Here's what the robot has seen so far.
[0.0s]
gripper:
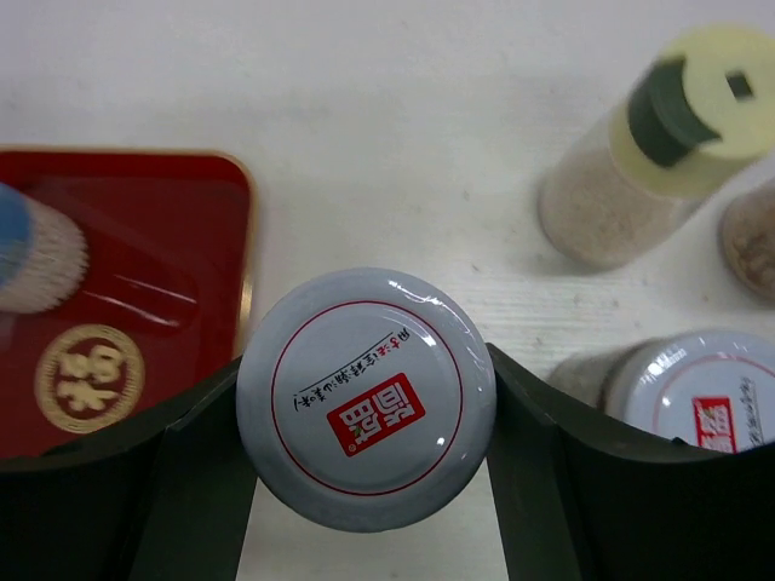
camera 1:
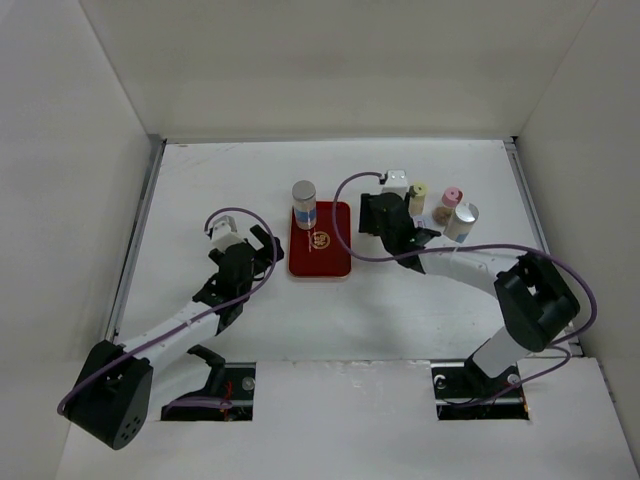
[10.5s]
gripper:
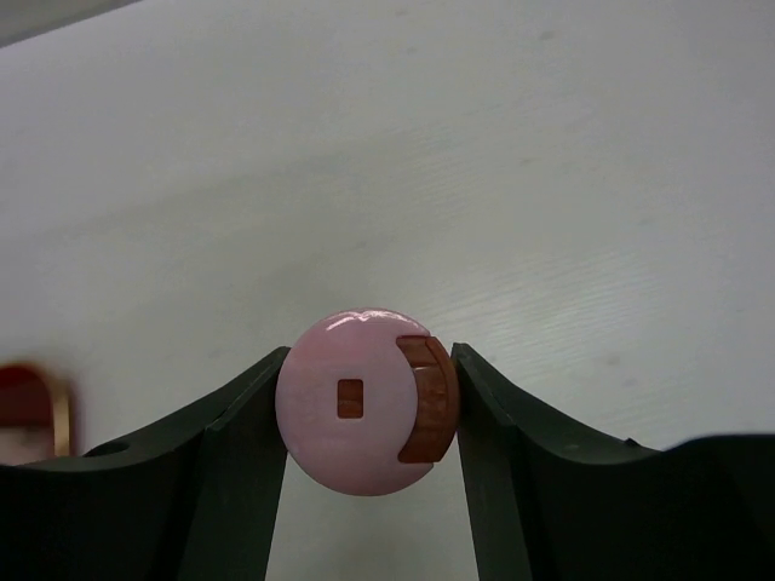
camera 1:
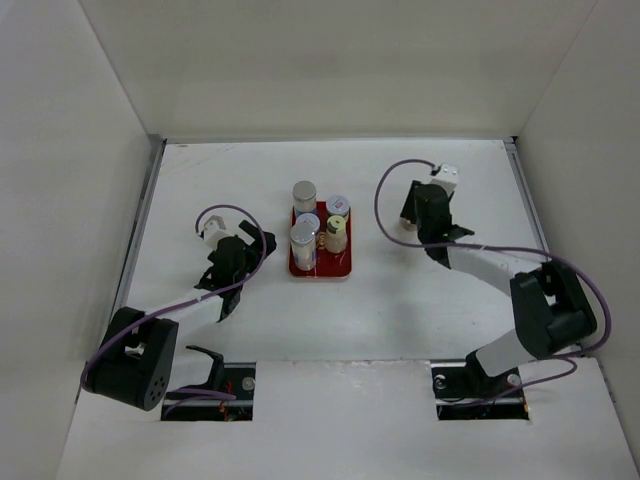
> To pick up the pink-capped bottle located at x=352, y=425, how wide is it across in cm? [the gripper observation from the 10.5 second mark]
4.5
